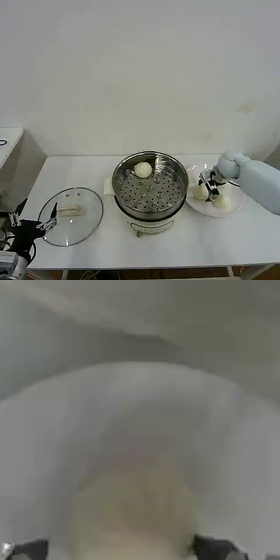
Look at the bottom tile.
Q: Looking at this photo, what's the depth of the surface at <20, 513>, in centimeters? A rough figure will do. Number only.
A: 21
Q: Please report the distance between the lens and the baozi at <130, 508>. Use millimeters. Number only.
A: 234
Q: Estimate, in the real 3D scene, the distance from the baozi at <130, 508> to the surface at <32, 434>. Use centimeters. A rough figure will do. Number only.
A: 7
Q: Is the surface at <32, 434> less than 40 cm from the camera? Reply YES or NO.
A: YES
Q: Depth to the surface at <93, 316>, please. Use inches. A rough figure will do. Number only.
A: 9
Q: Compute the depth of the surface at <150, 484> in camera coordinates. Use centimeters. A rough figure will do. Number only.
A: 24
